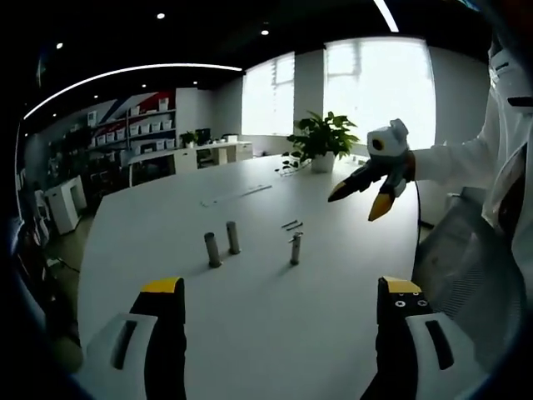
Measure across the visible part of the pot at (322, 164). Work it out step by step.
Physical size ≈ 13.4 cm
Edges: (311, 162), (334, 162)
Size in pixels = 334 − 311 = 23 px
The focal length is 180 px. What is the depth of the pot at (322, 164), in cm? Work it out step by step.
Distance = focal length × physical size / size in pixels = 180 × 13.4 / 23 = 104.9 cm
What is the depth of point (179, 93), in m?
4.101
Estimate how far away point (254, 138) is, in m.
4.045
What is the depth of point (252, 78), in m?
3.566
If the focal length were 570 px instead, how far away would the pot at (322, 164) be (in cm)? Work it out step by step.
Distance = focal length × physical size / size in pixels = 570 × 13.4 / 23 = 332.1 cm
